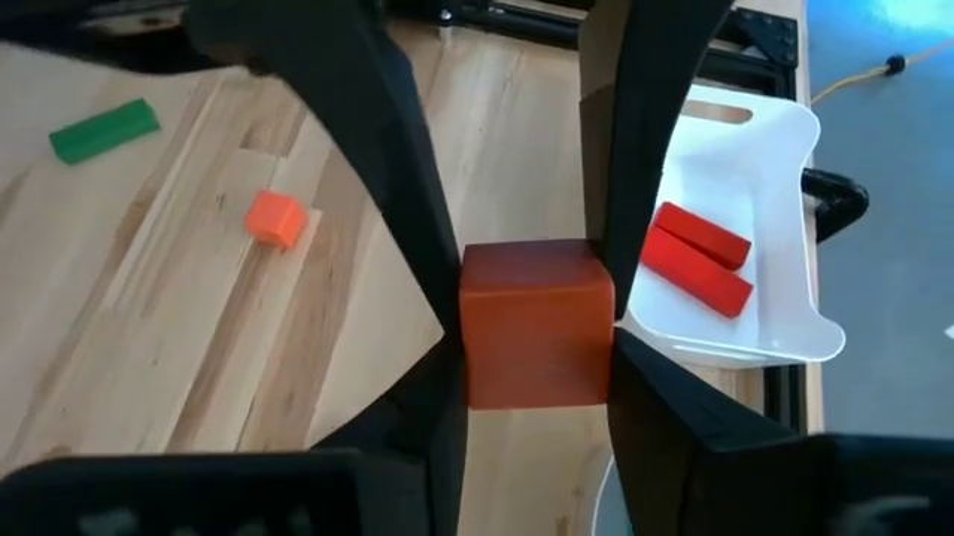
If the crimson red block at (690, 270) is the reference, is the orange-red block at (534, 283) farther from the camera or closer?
closer
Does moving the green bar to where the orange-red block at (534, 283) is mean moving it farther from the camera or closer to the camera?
closer
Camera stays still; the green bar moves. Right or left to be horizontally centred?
right
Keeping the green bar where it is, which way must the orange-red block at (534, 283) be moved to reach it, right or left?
left
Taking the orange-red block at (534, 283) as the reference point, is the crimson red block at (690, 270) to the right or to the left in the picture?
right
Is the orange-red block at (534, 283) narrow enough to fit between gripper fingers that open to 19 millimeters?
no
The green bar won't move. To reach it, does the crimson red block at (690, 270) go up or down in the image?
up
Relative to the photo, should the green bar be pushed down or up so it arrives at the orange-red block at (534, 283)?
down
